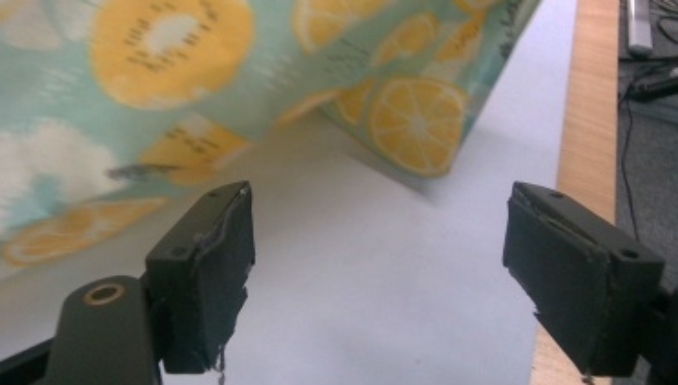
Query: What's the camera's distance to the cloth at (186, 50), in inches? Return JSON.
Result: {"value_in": 4.6}
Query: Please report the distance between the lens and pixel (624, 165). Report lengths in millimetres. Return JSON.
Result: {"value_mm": 1031}
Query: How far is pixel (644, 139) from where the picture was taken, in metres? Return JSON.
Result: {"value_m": 1.081}
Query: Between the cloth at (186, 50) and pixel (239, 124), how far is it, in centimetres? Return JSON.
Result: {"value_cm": 2.7}
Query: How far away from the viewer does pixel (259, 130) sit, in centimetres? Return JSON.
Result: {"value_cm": 12.6}
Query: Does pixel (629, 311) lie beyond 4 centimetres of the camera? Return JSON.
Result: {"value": true}
